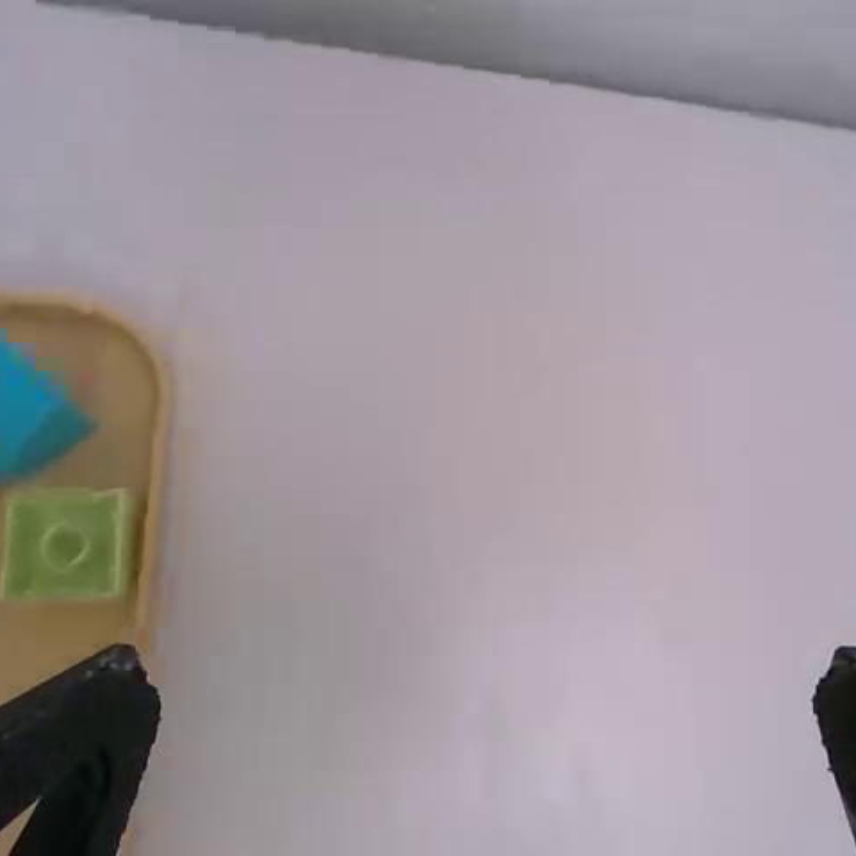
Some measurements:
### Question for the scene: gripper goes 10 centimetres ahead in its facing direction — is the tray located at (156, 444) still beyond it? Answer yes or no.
Yes

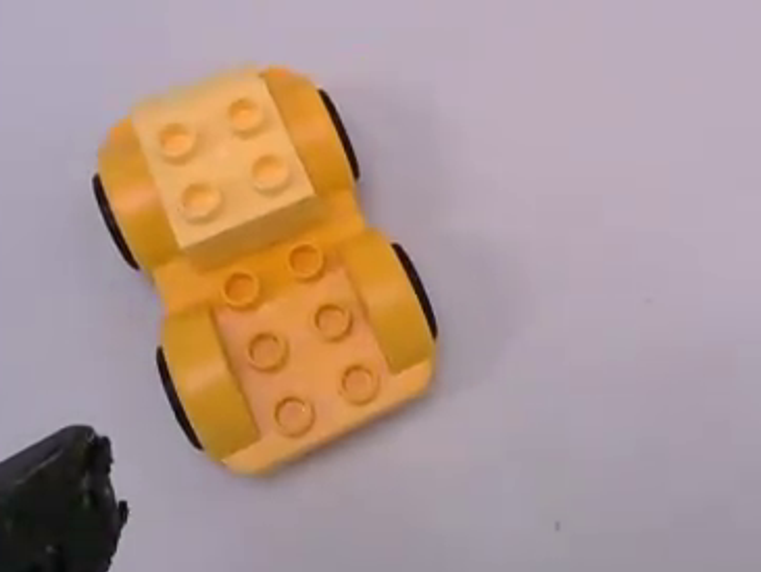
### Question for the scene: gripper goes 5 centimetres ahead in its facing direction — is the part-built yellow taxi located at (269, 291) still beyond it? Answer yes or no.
Yes

